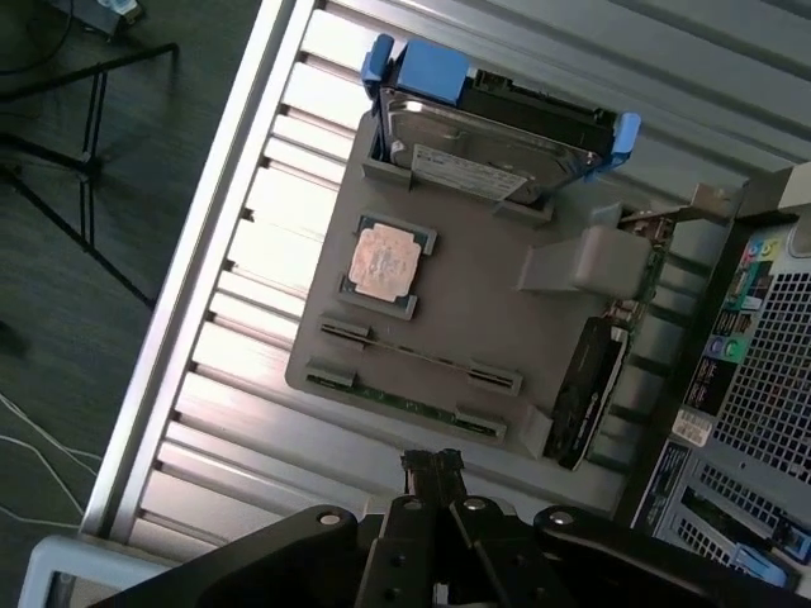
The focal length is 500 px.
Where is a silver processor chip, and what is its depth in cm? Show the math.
Pixel: (387, 252)
Endpoints: (375, 296), (395, 228)
Span in the image = sqrt((395 - 375)**2 + (296 - 228)**2) = 71 px
True span ~ 4.9 cm
Distance from the camera = focal length * true span / span in the image = 500 * 4.9 / 71 = 34.5 cm
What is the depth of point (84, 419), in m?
1.21
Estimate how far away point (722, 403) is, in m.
0.31
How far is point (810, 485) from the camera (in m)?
0.24
